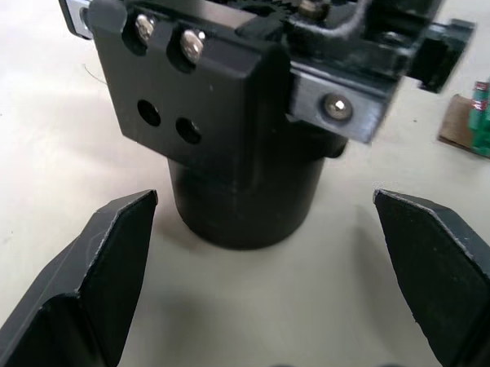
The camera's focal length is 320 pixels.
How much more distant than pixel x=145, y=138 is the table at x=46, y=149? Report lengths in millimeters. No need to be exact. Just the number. 55
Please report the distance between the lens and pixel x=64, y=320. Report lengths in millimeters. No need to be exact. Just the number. 56
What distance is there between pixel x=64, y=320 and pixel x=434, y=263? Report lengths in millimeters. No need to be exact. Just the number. 75
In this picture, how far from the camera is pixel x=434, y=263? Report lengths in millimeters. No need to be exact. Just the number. 70
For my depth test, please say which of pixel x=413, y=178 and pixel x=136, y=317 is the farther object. pixel x=413, y=178
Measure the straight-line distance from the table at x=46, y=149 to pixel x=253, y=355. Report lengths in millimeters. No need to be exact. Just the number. 108
